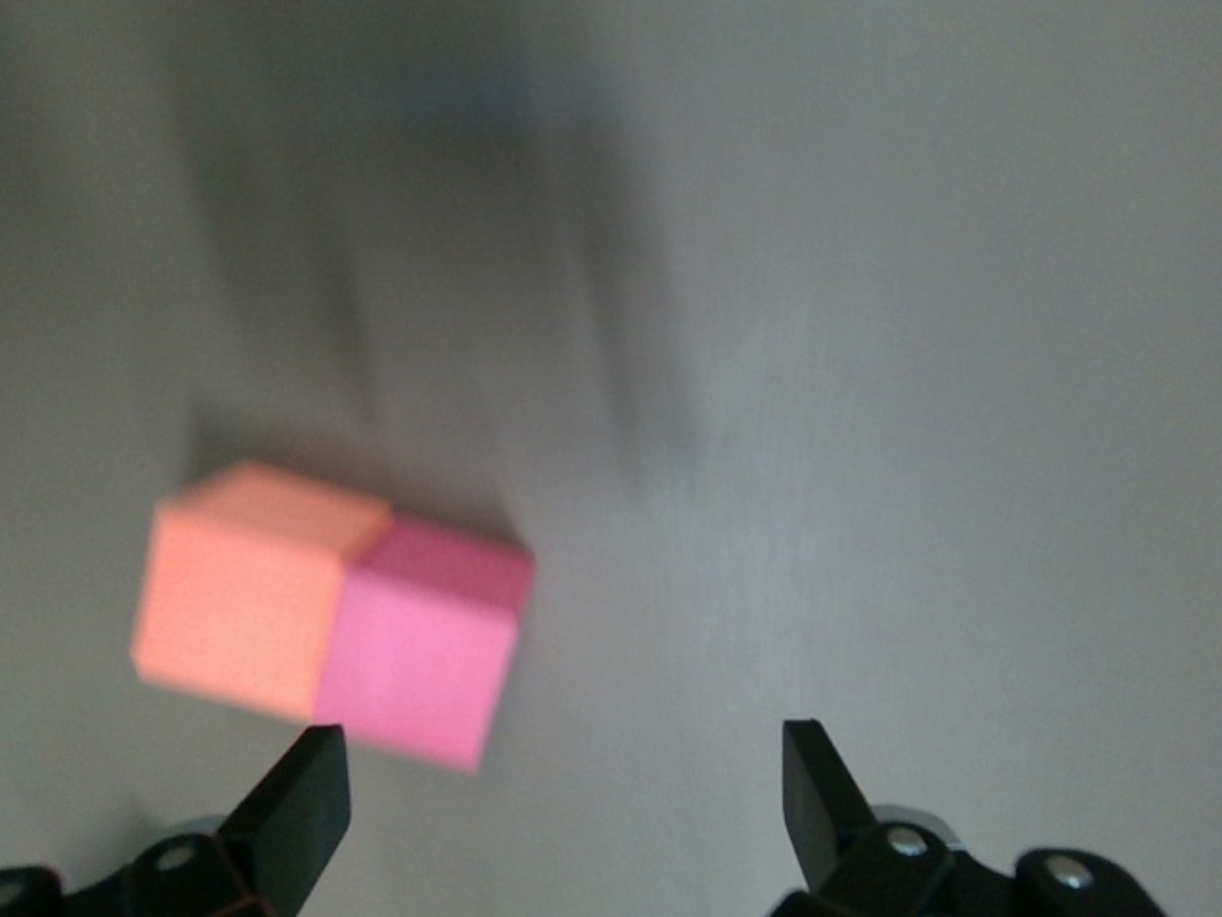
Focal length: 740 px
the purple block at column 434, row 597 physical width:
6 cm
the orange block at column 252, row 549 width estimate:
6 cm
the purple block at column 434, row 597 distance from lens:
25 cm
point-to-point distance the orange block at column 252, row 549–the purple block at column 434, row 597:
6 cm
